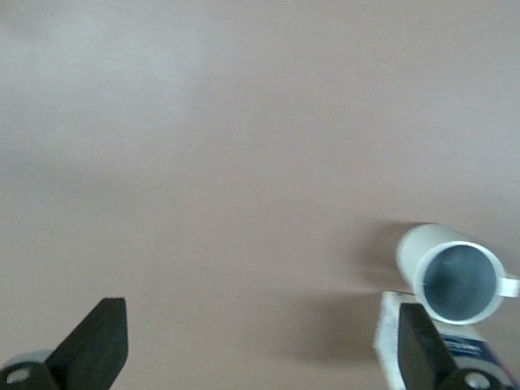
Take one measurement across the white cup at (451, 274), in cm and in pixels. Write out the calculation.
True size ≈ 11.8 cm
Edges: (409, 231), (490, 313)
Size in the image = sqrt((490 - 409)^2 + (313 - 231)^2) = 115 px
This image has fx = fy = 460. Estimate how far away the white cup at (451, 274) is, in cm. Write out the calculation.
Depth = focal length * true size / size in the image = 460 * 11.8 / 115 = 47.2 cm
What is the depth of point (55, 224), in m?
0.54
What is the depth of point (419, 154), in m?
0.53
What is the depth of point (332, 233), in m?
0.54
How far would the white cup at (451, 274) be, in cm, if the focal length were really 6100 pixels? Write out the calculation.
Depth = focal length * true size / size in the image = 6100 * 11.8 / 115 = 625.9 cm
